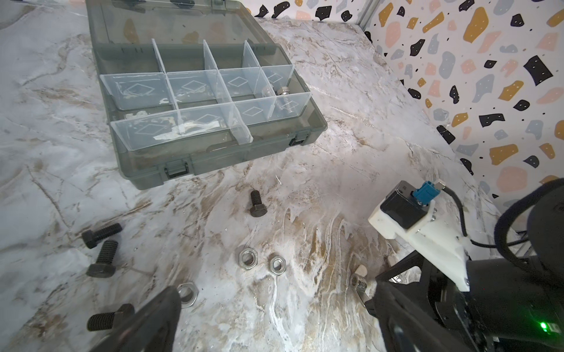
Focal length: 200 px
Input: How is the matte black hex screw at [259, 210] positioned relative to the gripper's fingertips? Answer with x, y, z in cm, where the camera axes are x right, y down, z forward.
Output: (-2.6, -1.4, 17.5)
